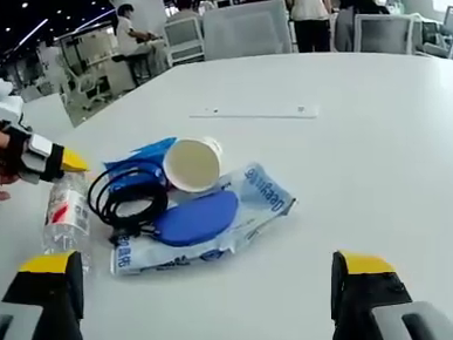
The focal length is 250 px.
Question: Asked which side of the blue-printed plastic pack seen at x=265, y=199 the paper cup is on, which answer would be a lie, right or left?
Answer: right

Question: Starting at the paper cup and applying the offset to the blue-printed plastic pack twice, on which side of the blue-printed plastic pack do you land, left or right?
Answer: right

